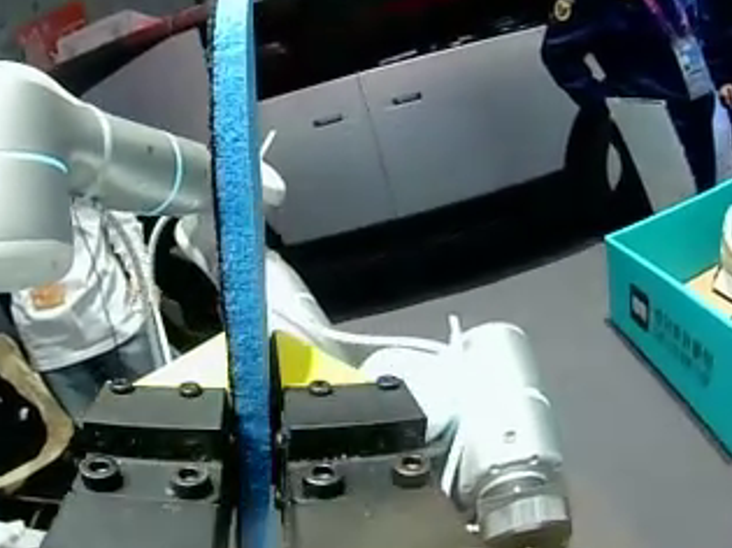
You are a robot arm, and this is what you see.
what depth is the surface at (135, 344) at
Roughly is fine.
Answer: approx. 123 centimetres
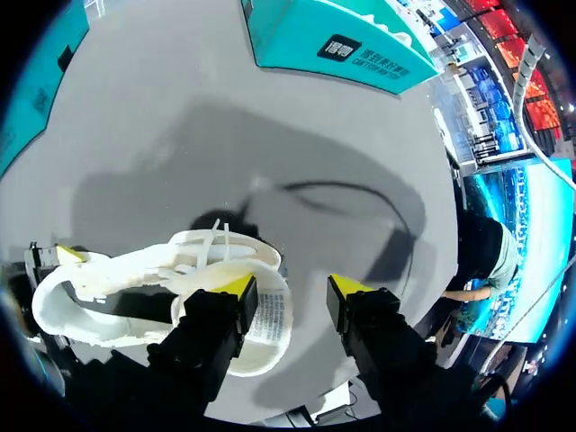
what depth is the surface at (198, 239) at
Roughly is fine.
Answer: approx. 17 centimetres
